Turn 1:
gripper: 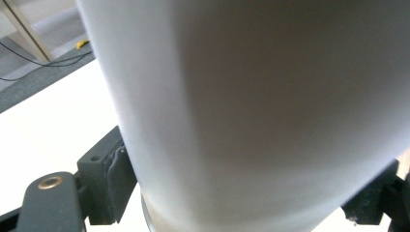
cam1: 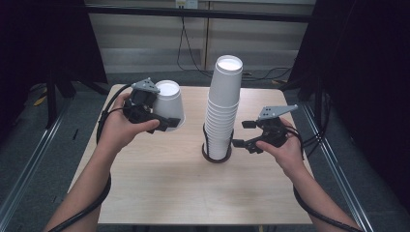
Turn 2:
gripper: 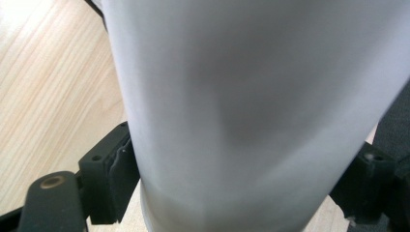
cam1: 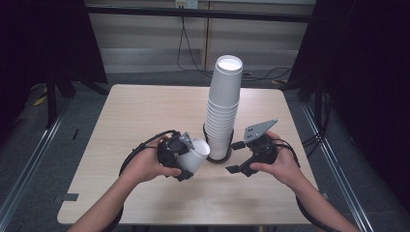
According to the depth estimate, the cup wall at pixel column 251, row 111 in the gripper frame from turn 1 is 45 mm from the camera.
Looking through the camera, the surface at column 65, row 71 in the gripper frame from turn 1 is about 1287 mm away.
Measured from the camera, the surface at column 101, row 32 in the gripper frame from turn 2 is 218 mm away.
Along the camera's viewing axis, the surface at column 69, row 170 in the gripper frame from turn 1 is 318 mm out.
